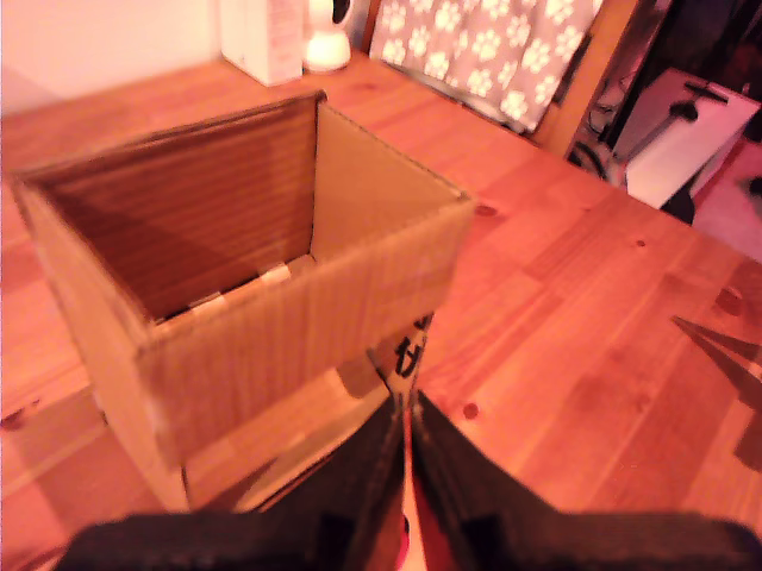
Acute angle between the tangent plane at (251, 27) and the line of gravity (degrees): 2
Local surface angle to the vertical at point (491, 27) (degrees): 12
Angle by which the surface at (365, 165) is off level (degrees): 89
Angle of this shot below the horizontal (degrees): 45
